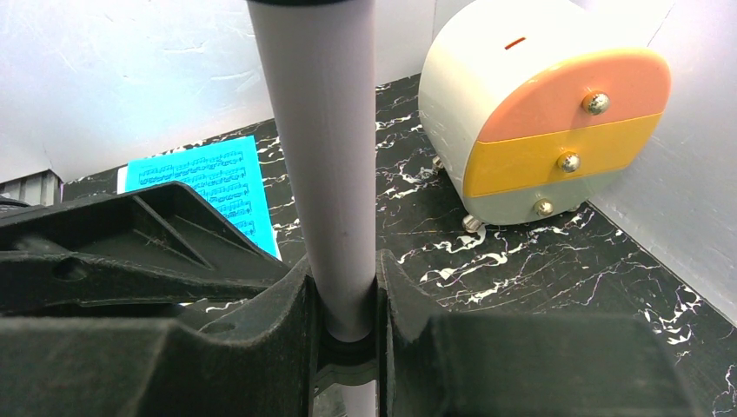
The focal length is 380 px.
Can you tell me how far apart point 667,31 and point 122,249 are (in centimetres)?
55.2

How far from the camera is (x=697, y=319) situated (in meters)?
0.434

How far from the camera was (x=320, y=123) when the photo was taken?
6.5 centimetres

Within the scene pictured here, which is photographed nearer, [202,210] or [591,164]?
[202,210]

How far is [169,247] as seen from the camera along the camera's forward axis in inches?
6.16

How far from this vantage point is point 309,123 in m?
0.065

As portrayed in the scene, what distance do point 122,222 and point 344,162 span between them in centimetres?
13.0

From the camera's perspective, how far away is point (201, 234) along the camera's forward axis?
0.561ft

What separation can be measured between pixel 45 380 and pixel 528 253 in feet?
1.722

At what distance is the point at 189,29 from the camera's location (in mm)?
555

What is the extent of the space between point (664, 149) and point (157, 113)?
2.385 ft

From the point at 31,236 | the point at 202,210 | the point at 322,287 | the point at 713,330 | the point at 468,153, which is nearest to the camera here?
the point at 322,287

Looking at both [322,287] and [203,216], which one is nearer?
[322,287]

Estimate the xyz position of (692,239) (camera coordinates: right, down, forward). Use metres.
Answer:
(0.398, 0.033, 0.458)

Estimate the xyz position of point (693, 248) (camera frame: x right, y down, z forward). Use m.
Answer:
(0.400, 0.044, 0.460)

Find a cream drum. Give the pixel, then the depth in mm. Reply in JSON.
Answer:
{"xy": [521, 130], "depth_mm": 373}

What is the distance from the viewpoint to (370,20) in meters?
0.058

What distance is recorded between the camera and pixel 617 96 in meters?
0.368
